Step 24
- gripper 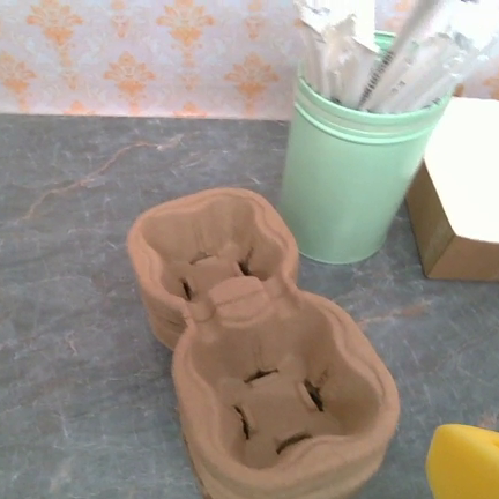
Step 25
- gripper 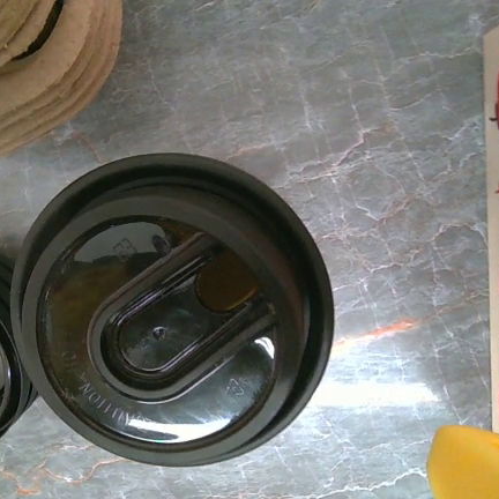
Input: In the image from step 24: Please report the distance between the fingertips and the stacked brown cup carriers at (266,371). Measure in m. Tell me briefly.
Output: My estimate: 0.192 metres.
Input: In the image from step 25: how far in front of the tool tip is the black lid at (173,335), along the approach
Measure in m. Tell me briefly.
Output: Close to 0.028 metres.
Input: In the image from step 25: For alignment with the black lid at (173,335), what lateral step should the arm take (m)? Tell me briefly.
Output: It's 0.007 metres to the left.
